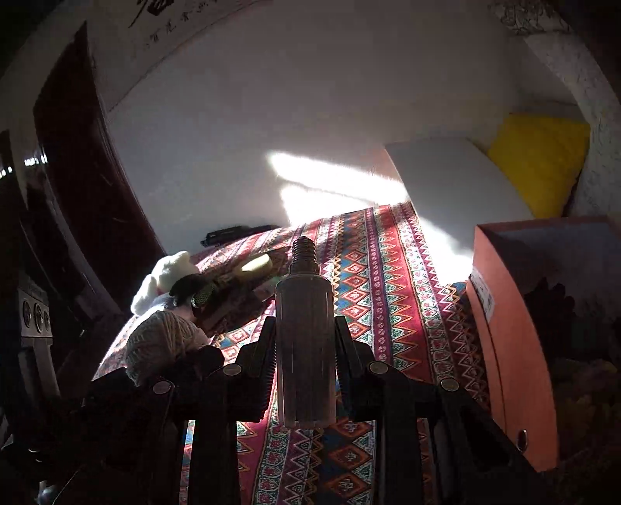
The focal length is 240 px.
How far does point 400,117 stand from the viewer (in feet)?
2.129

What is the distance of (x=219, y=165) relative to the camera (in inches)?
32.85

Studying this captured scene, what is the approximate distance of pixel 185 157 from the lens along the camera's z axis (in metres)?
0.823

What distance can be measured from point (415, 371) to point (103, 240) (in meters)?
1.766

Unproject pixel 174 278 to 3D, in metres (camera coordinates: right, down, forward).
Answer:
(-0.342, 0.039, 0.559)

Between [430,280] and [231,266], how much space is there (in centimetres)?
56.6

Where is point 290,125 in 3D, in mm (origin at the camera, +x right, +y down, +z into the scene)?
(-54, -477, 724)

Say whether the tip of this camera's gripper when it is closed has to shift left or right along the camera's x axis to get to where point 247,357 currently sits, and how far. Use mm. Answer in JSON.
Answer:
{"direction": "left", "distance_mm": 24}

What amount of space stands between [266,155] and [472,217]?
27.38 inches

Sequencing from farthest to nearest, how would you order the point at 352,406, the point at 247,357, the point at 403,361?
the point at 403,361 → the point at 247,357 → the point at 352,406

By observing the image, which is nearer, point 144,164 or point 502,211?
point 502,211

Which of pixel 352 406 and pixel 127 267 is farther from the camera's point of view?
pixel 127 267

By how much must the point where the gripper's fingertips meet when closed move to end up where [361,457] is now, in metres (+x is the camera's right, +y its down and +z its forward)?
(0.063, 0.188, 0.075)

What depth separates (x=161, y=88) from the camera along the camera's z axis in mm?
647

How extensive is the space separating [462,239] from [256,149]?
72.3 centimetres

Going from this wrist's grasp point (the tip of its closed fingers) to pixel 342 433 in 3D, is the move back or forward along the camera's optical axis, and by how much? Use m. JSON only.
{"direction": "forward", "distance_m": 0.110}

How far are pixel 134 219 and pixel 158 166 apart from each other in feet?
1.232

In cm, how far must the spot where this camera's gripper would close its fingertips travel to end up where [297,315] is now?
2.1

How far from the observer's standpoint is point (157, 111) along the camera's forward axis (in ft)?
2.323

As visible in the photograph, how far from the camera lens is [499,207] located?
0.419 m

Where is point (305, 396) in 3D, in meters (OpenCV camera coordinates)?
(0.000, 0.062, 0.100)

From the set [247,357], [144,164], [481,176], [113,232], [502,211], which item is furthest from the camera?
[113,232]

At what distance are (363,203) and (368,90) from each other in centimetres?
41.9

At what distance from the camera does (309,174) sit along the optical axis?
820mm

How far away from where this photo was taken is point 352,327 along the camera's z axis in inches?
15.27

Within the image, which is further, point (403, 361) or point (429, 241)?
point (429, 241)

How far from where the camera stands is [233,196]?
35.63 inches
